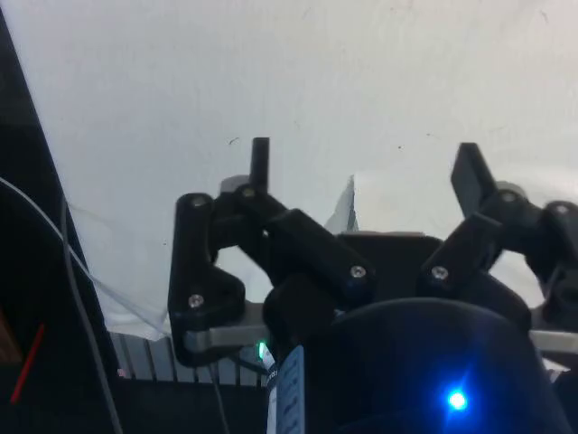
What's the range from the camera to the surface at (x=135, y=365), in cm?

107.4 cm

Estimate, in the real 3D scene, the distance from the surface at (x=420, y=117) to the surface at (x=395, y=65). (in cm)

7.4 cm

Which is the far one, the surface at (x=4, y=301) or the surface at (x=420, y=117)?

the surface at (x=4, y=301)

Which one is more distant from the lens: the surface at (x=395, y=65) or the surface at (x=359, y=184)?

the surface at (x=359, y=184)

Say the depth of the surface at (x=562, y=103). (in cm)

60.0 cm

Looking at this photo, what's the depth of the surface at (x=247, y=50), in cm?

57.5 cm

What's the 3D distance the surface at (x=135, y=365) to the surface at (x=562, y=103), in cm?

86.2 cm

